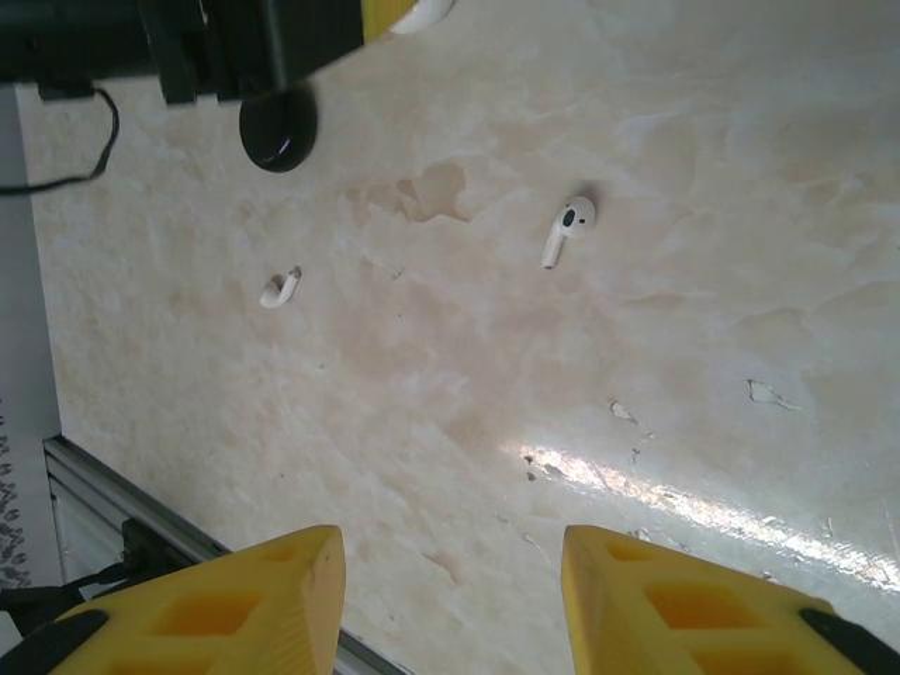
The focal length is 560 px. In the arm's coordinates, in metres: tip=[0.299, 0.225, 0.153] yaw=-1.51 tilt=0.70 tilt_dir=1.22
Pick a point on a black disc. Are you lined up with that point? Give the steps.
Black disc: pixel (279, 130)
Where the gripper would land if it went straight down: (686, 380)
Error right in the picture ≈ -0.203 m
Error up in the picture ≈ 0.107 m
Picture right, in the arm's axes = (cos(yaw), sin(yaw)) = (cos(-1.51), sin(-1.51)) = (0.061, -0.998)
Picture up, in the arm's axes = (-sin(yaw), cos(yaw)) = (0.998, 0.061)
Move = error right * picture right + error up * picture up = -0.203 * (0.061, -0.998) + 0.107 * (0.998, 0.061) = (0.094, 0.209) m
Target = tip + move = (0.299, 0.225) + (0.094, 0.209) = (0.393, 0.434) m
Length of the move = sqrt(0.094^2 + 0.209^2) = 0.229 m
Lined up (within 0.02 m)? 0.229 >= 0.02, so no
